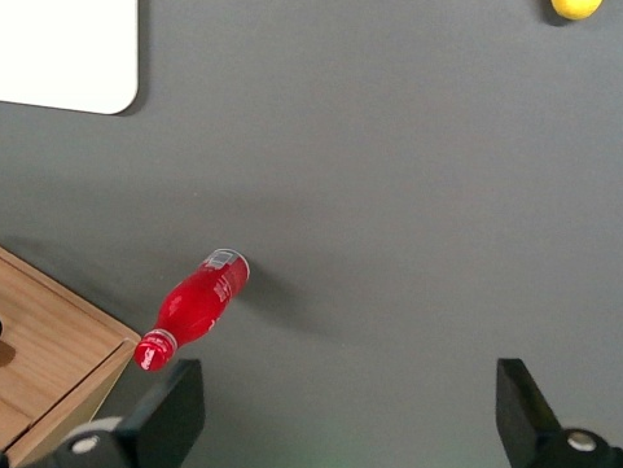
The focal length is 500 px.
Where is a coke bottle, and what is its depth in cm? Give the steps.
Location: (194, 304)
Edges: (171, 291), (209, 329)
Apparent span = √((209 - 171)² + (329 - 291)²) = 54 px
Real span ≈ 5.1 cm
Distance from the camera = focal length · real span / apparent span = 500 · 5.1 / 54 = 47.2 cm
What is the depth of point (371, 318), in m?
0.581
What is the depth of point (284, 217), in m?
0.554
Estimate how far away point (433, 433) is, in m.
0.618
